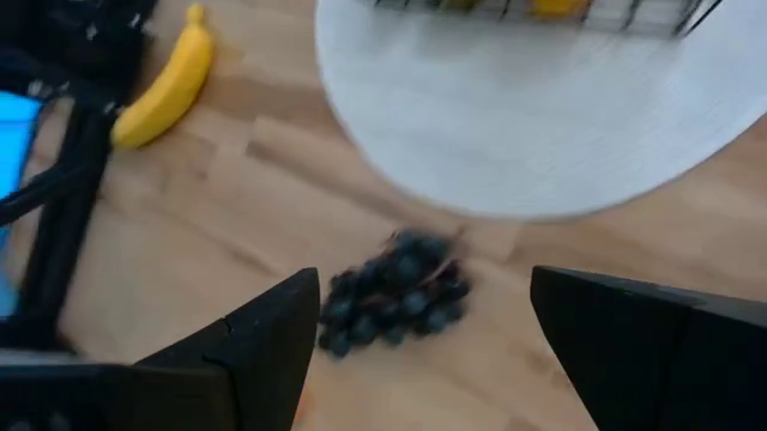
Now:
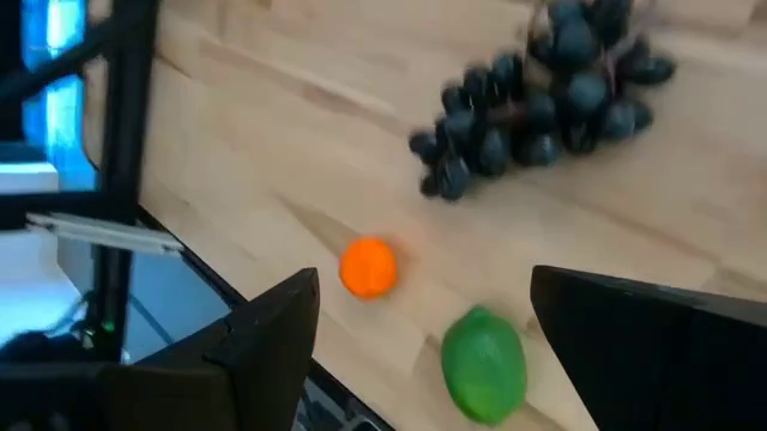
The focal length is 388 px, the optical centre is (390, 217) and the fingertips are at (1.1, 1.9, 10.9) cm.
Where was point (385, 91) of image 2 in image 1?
[292, 262]
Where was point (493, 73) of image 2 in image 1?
[361, 276]
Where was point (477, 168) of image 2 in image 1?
[354, 338]
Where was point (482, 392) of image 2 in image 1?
out of view
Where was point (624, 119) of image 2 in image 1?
[438, 320]
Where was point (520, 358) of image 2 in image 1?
out of view
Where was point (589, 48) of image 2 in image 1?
[415, 275]
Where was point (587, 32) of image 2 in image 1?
[416, 264]
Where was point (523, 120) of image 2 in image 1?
[379, 312]
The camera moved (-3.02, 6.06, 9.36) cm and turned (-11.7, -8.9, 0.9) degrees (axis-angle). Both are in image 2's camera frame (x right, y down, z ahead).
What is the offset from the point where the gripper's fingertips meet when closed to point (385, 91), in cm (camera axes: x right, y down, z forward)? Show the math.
Same point in image 1: (292, 262)
Lens distortion: small
Corrected for the turn = (292, 262) rotated by (11.7, 8.9, -0.9) degrees = (355, 183)
Disparity in y = 183 − 91 = 92 px
Pixels from centre = 183 − 217 = -34 px
Depth = (focal length × move down − pixels from centre × move ahead) / disparity = (388 × 6.06 − (-34) × 9.36) / 92 = (2351.28 − (-318.24)) / 92 = 2669.52 / 92 = 29.0 cm
Right of the camera = (x − centre x) × depth / focal length = (385 − 390) × 29.0 / 388 = -0.4 cm
Down from the camera = (y − centre y) × depth / focal length = (91 − 217) × 29.0 / 388 = -9.4 cm
Offset = (right, down, depth) − fingertips = (-0.4, -9.4, 29.0) − (1.1, 1.9, 10.9) = (-1.5, -11.3, 18.1) cm
Would closing now pinch that exact spot? no
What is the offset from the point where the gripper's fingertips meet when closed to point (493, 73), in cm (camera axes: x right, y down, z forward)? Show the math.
Same point in image 1: (361, 276)
Lens distortion: small
Corrected for the turn = (361, 276) rotated by (11.7, 8.9, -0.9) degrees = (422, 196)
Disparity in y = 196 − 73 = 123 px
Pixels from centre = 196 − 217 = -21 px
Depth = (focal length × move down − pixels from centre × move ahead) / disparity = (388 × 6.06 − (-21) × 9.36) / 123 = (2351.28 − (-196.56)) / 123 = 2547.84 / 123 = 20.7 cm
Right of the camera = (x − centre x) × depth / focal length = (493 − 390) × 20.7 / 388 = 5.5 cm
Down from the camera = (y − centre y) × depth / focal length = (73 − 217) × 20.7 / 388 = -7.7 cm
Offset = (right, down, depth) − fingertips = (5.5, -7.7, 20.7) − (1.1, 1.9, 10.9) = (4.4, -9.6, 9.8) cm
Would closing now pinch that exact spot? no
